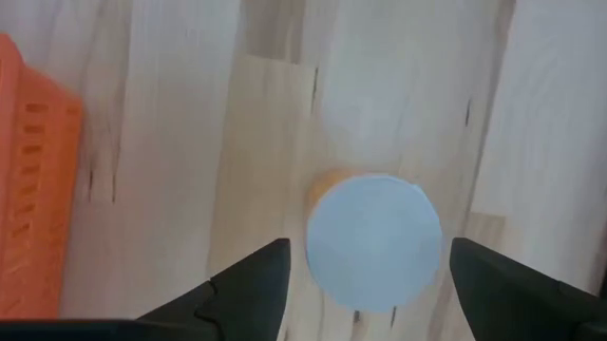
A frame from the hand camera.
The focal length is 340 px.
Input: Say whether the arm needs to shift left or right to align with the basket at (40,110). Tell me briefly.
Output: Left, judging by the image.
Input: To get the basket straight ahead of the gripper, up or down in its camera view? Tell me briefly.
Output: Up from the camera's view.
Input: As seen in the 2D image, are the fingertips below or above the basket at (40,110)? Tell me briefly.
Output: In the 2D image, the fingertips are below the basket at (40,110).
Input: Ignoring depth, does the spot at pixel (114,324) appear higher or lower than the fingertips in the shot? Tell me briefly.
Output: The spot at pixel (114,324) is lower in the shot.
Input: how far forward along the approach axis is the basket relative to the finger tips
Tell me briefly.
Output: Still 1.7 cm.
